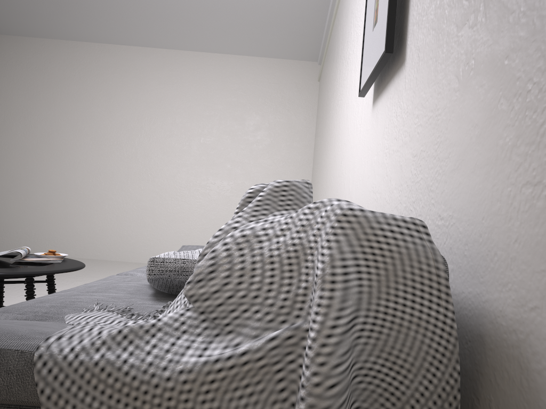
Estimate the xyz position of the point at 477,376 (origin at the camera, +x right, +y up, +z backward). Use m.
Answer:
(0.33, -0.31, -0.85)

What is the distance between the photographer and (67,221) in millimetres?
6947

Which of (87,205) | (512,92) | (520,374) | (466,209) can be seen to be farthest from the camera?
(87,205)

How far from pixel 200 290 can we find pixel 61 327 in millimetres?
313

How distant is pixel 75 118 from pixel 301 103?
3.37 metres

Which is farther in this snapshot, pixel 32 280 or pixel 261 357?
pixel 32 280

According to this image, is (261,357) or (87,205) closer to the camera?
(261,357)

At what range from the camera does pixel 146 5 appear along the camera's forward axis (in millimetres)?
5641

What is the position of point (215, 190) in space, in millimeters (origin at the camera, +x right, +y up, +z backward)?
(-1138, 217, -7007)

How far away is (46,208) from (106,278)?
5709mm

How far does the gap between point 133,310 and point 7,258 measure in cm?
156

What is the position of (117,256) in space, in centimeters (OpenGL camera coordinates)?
(-256, -76, -694)

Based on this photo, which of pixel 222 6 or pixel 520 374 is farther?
pixel 222 6

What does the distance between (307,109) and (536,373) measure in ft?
21.8

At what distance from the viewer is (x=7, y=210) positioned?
694cm

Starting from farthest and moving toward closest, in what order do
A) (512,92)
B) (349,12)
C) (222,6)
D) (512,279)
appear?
(222,6) > (349,12) > (512,92) > (512,279)

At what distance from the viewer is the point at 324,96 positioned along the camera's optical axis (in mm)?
5582

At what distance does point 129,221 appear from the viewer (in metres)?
6.96

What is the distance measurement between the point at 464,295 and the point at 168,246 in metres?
6.42

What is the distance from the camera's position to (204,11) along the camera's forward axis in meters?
5.70

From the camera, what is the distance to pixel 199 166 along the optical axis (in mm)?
7016

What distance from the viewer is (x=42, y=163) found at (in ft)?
22.9

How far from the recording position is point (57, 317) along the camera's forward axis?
120cm
